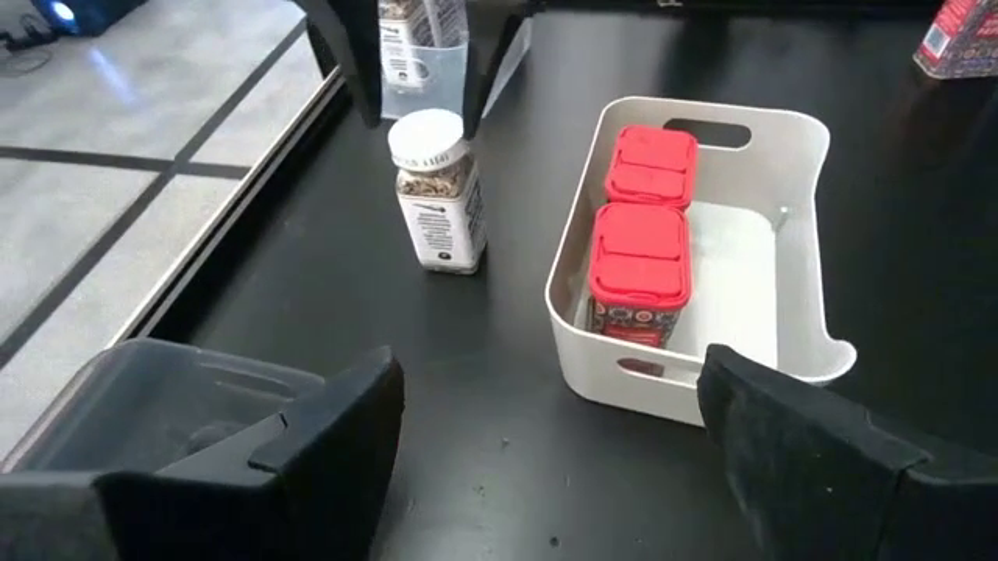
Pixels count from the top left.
**Question:** Can you see if the red blocky spice container near column 640, row 262 is left of the fingertips?
**Answer:** no

**Question:** Side offset from my fingertips to the white-lidded jar near column 438, row 187? Tell me briefly.
**Answer:** Approximately 2.0 inches to the left.

**Question:** Compute the lateral displacement of the white lid near column 428, row 145 from the center of the fingertips. Tell me briefly.
**Answer:** 2.1 inches to the left.

**Question:** Camera-to-red blocky spice container near column 640, row 262 range? Tell me briefly.
**Answer:** Approximately 9.8 inches.

